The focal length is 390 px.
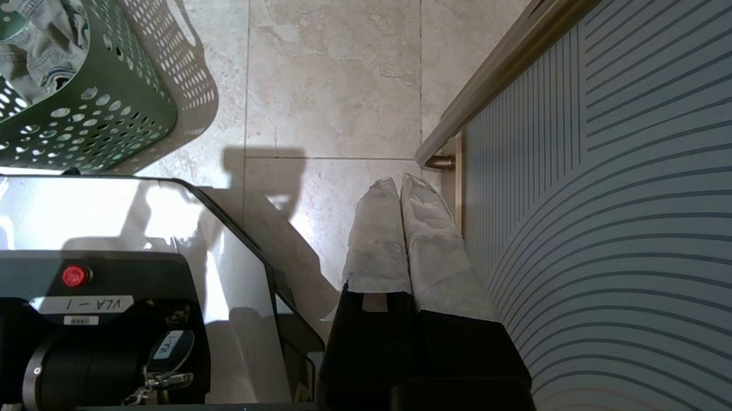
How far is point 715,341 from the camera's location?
0.20m

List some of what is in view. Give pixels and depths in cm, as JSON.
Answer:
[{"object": "striped panel", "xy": [615, 197], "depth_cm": 26.7}]

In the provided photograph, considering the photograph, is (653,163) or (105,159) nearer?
(653,163)

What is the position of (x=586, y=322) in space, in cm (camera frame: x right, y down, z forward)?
(16.8, 9.0, 29.8)

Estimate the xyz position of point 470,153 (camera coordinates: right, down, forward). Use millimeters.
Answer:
(158, -80, 598)

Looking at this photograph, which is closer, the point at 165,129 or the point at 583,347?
the point at 583,347

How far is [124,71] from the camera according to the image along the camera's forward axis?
19.54 inches

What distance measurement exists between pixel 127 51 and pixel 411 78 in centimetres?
46.7

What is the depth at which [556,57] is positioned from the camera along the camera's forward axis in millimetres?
344

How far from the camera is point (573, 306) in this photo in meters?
0.31

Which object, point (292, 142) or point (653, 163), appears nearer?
point (653, 163)

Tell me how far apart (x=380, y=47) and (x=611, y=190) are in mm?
574

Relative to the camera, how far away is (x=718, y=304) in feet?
0.63

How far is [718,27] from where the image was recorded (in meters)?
0.19

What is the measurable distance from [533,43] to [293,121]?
1.555 feet

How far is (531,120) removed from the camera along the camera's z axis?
15.52 inches

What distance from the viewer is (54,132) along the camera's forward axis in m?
0.48

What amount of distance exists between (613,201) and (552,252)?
0.09 meters
